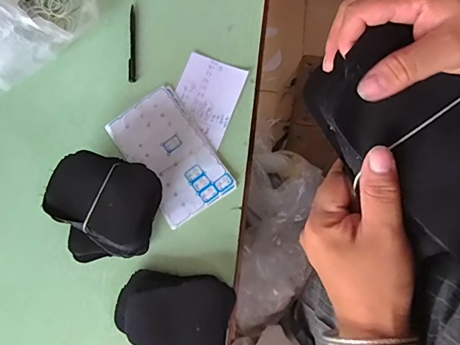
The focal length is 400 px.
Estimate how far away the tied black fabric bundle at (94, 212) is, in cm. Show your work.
Edges: (42, 202), (160, 202)
Actual size parallel to the image plane ~ 17.2 cm
Apparent size = 160 - 42 = 118 px
Distance from the camera = focal length * actual size / apparent size = 400 * 17.2 / 118 = 58.3 cm
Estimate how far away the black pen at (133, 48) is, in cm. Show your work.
Edges: (132, 4), (132, 82)
Actual size parallel to the image plane ~ 13.5 cm
Apparent size = 82 - 4 = 78 px
Distance from the camera = focal length * actual size / apparent size = 400 * 13.5 / 78 = 69.2 cm
